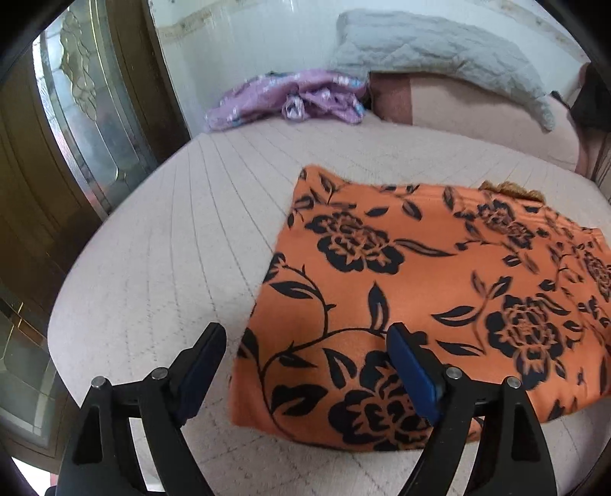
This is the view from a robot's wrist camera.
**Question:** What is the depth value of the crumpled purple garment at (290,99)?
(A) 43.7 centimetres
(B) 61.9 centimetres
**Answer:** A

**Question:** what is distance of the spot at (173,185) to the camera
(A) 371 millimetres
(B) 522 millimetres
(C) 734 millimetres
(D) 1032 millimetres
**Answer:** A

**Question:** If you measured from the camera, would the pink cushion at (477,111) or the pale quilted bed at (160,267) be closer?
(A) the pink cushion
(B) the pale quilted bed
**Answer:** B

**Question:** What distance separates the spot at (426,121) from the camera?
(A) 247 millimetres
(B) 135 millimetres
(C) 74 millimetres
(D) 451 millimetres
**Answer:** D

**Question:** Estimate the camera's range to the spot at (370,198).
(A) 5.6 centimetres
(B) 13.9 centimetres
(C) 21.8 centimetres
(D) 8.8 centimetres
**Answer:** C

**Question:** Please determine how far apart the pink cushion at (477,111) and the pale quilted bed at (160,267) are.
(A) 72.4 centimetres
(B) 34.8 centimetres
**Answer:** A

